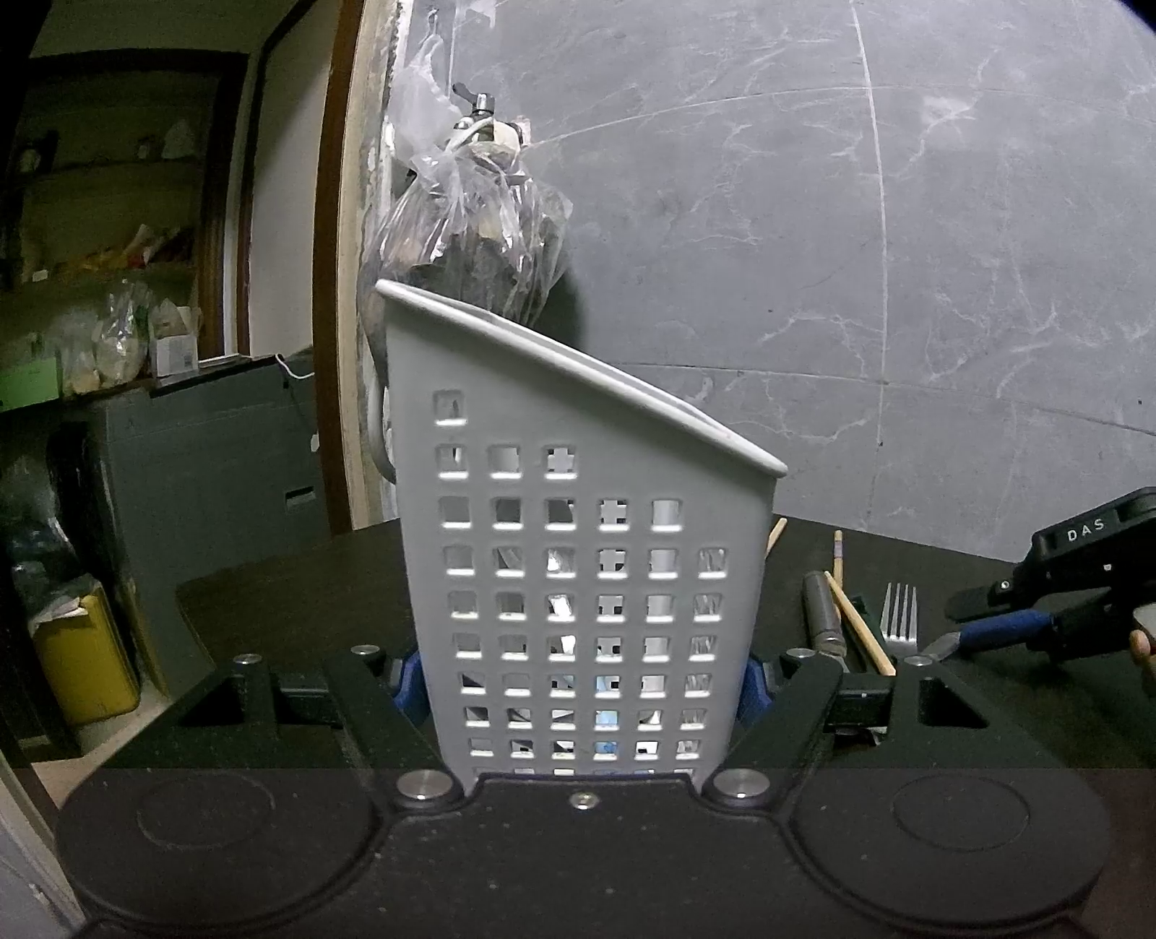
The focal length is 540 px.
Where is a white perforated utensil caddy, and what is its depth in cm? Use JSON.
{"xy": [584, 526], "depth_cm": 9.2}
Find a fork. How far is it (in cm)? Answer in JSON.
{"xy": [901, 620], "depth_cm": 29.1}
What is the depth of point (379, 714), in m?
0.074
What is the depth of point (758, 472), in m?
0.090
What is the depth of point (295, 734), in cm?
6.1
